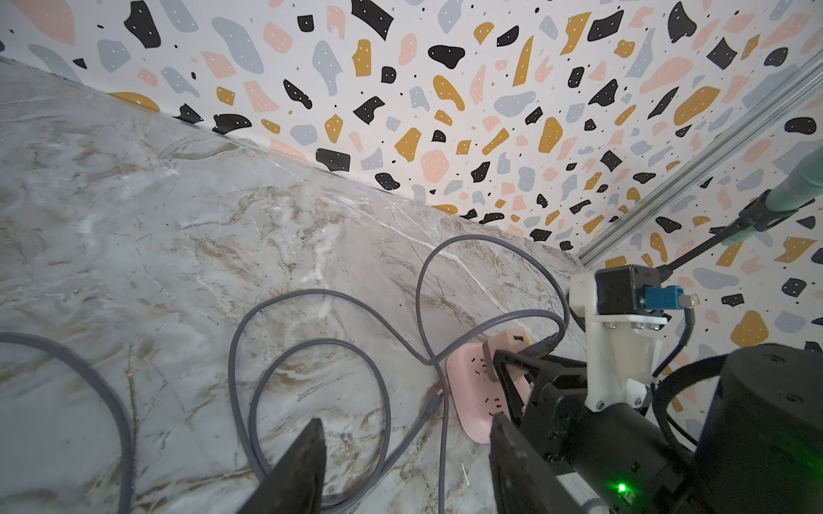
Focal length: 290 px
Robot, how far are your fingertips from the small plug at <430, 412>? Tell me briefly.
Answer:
Something like 0.225 m.
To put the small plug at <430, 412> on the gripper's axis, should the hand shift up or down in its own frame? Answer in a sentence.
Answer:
The gripper should go down.
